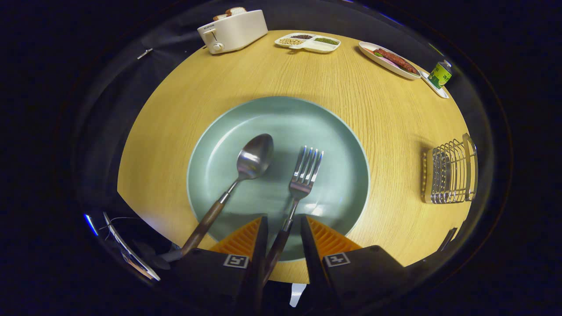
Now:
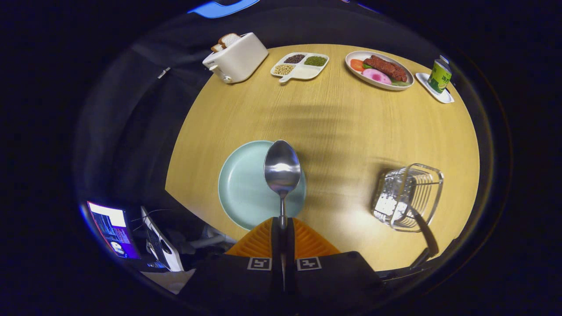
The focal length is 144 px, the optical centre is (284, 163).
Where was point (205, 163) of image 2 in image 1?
[168, 146]
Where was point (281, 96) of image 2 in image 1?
[291, 62]
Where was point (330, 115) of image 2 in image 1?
[359, 86]
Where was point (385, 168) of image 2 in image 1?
[424, 147]
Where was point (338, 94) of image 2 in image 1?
[360, 70]
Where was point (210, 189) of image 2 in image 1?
[175, 189]
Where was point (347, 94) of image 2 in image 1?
[368, 72]
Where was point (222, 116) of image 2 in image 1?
[202, 84]
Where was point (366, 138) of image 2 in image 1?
[401, 115]
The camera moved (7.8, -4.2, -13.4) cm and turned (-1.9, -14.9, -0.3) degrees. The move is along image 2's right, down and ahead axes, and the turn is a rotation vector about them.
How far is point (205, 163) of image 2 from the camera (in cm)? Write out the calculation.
In image 1: (168, 146)
Lens distortion: too large to triangulate
Estimated depth: about 37.6 cm
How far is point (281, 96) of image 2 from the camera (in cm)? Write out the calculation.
In image 1: (291, 62)
Lens distortion: too large to triangulate
Estimated depth: about 33.6 cm
